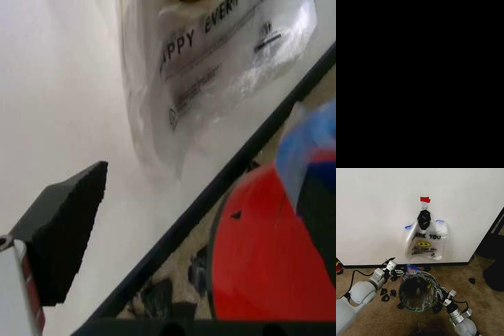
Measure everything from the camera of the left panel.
Behind the wall at <24, 106>, at a greater camera distance, sits the point at <102, 151>, by 7.4 cm.
The estimated distance from the wall at <24, 106> to the point at <255, 85> is 33.6 cm.
The vector from the point at <26, 107> to the point at <149, 207> has a length of 23.3 cm.
Comparing the point at <255, 85> and the point at <44, 35>, the smaller distance from the camera belongs to the point at <44, 35>.
